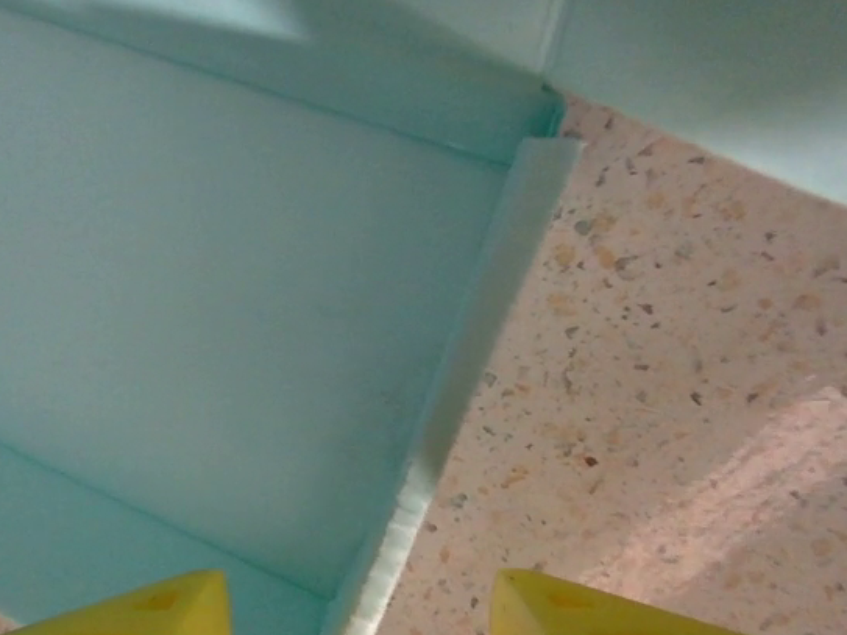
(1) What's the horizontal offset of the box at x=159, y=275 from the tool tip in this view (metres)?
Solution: 0.043 m left
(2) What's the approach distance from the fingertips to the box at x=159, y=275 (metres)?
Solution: 0.061 m
